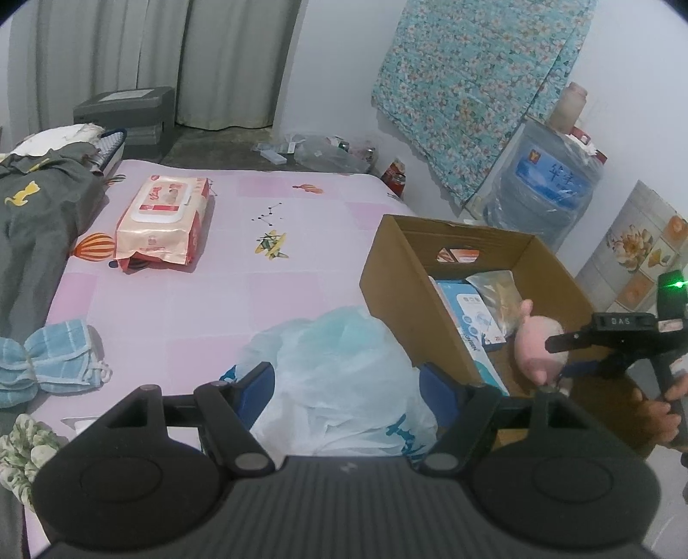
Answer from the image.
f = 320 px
The depth gap between the spot at pixel (439, 172) and the farther spot at pixel (199, 65) is 22 cm.
From the look of it, the spot at pixel (188, 276) is 37 cm from the camera.
The real-world distance between the spot at pixel (106, 144) and the spot at pixel (188, 276) is approximately 40 cm.
The spot at pixel (147, 373) lies at roughly 26 cm from the camera.
